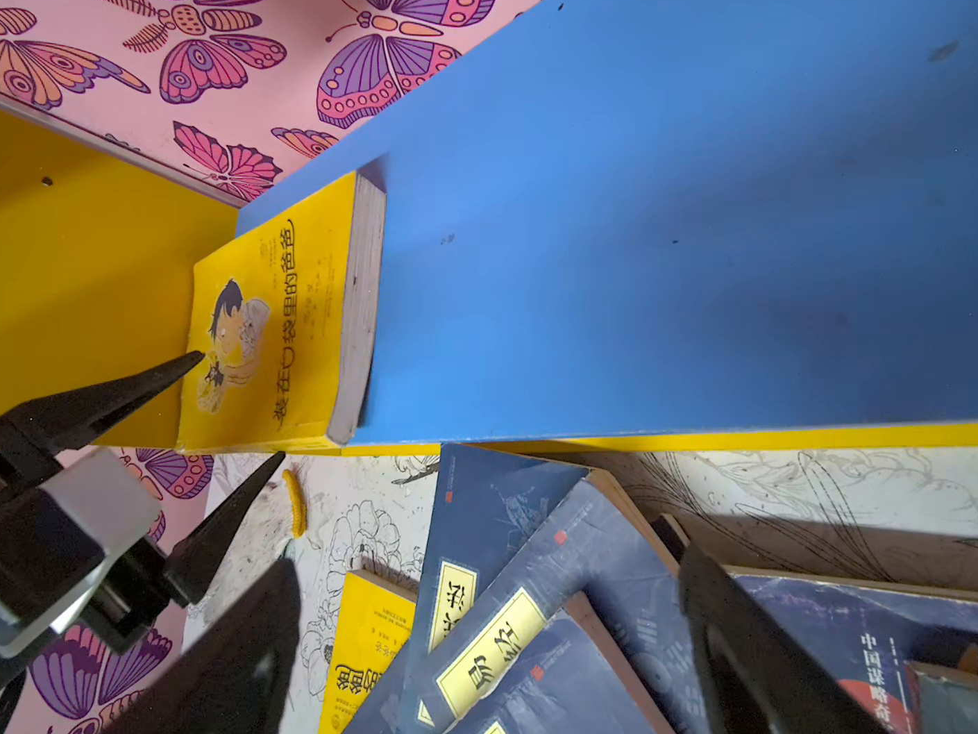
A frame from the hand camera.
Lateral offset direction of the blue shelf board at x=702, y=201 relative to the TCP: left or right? Right
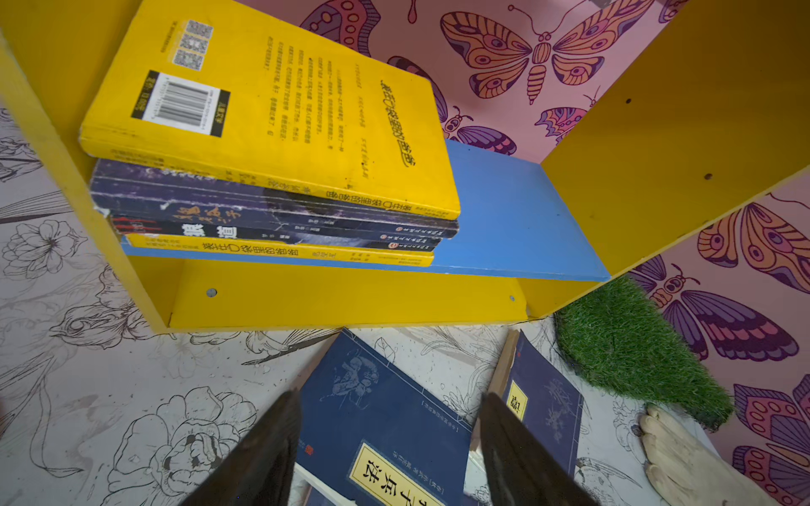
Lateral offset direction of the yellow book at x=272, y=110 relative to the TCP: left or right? Left
